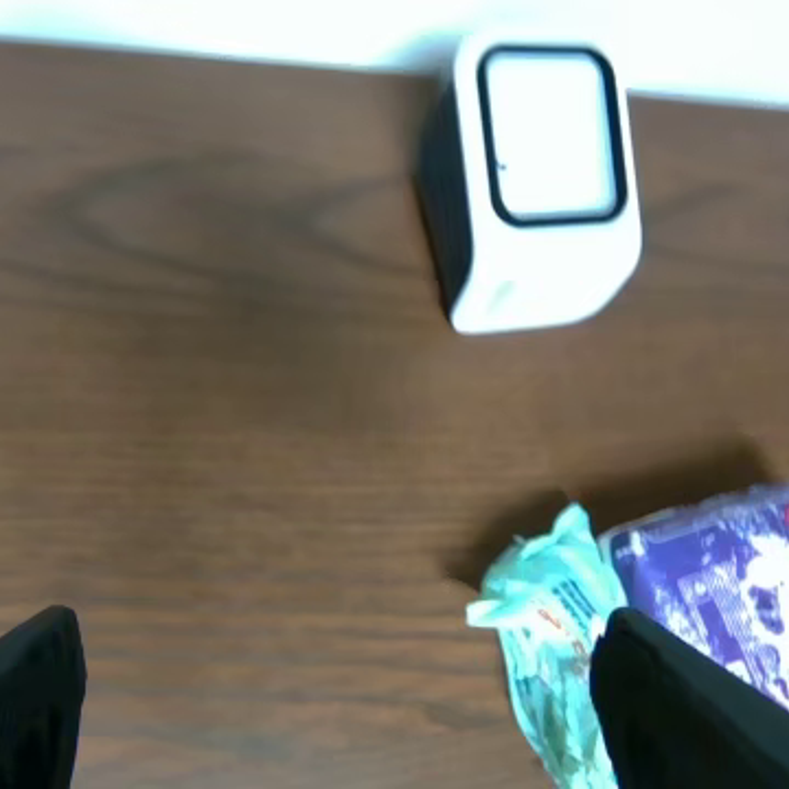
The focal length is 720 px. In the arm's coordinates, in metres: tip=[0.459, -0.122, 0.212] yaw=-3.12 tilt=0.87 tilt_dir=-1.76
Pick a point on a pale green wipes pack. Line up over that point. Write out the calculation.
Pale green wipes pack: pixel (549, 595)
Spot straight below the gripper: (210, 672)
Error right in the picture ≈ 0.128 m
Error up in the picture ≈ 0.029 m
Picture right, in the arm's axes = (cos(yaw), sin(yaw)) = (cos(-3.12), sin(-3.12)) = (-1.000, -0.022)
Picture up, in the arm's axes = (-sin(yaw), cos(yaw)) = (0.022, -1.000)
Move = error right × picture right + error up × picture up = 0.128 × (-1.000, -0.022) + 0.029 × (0.022, -1.000) = (-0.127, -0.032) m
New position = tip + move = (0.459, -0.122) + (-0.127, -0.032) = (0.332, -0.154) m
Distance to move = √((-0.127)² + (-0.032)²) = 0.131 m
Lined up already (within 0.02 m)? 0.131 ≥ 0.02, so no
